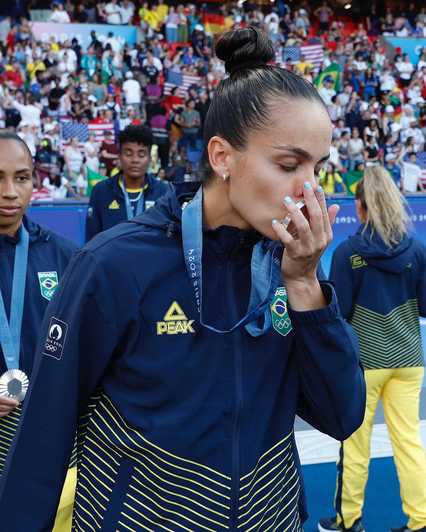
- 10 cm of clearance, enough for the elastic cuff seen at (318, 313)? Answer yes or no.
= Yes.
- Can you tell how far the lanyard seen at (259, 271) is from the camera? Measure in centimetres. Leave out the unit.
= 122
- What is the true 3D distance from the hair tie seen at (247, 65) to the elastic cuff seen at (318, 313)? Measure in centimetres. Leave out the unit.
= 35
